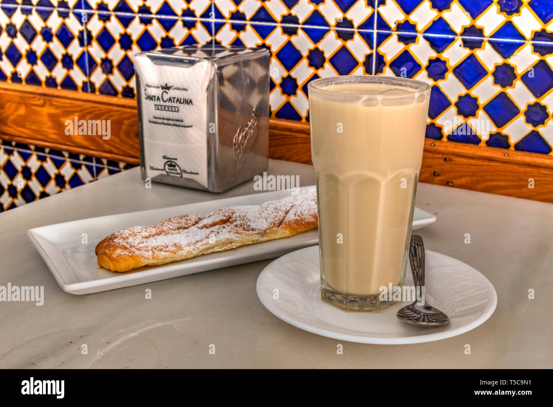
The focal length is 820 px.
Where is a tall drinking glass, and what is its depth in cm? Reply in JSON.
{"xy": [365, 184], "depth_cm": 51.4}
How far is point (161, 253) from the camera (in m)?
0.567
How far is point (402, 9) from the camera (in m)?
0.773
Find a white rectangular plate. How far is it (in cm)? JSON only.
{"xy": [99, 278], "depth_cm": 55.8}
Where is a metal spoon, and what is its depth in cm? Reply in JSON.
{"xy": [418, 280], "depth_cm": 54.2}
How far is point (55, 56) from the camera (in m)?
1.025
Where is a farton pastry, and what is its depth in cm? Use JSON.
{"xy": [208, 231], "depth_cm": 60.2}
